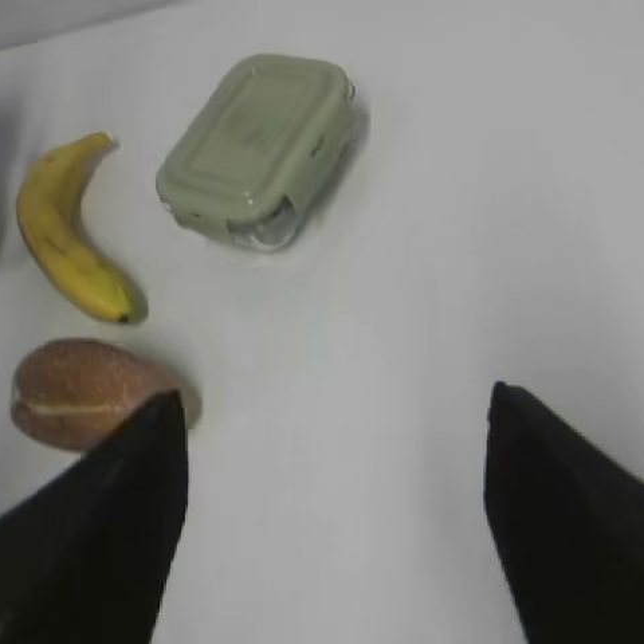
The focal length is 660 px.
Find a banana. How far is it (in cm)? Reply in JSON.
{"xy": [63, 242], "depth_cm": 47.2}
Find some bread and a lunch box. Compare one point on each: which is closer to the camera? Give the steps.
Bread: at (77, 391), depth ≈ 36.9 cm
Lunch box: at (258, 141), depth ≈ 43.6 cm
Comparison: 36.9 < 43.6
Closer to the camera: bread
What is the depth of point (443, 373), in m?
0.375
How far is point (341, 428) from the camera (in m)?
0.375
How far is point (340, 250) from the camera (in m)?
0.444
